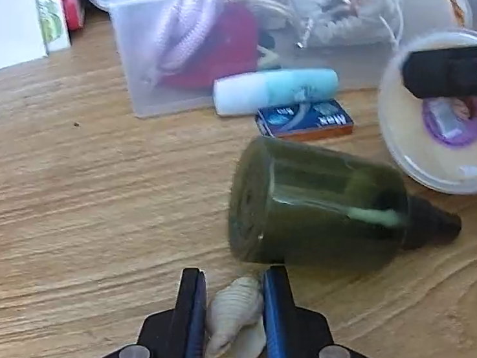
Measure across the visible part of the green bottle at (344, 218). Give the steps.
True size ≈ 3.6 cm
Endpoints: (338, 268), (352, 156)
Size in pixels = √((352 - 338)² + (268 - 156)²) = 113 px
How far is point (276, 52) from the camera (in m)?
0.212
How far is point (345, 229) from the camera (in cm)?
11.5
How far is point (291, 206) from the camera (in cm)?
11.0
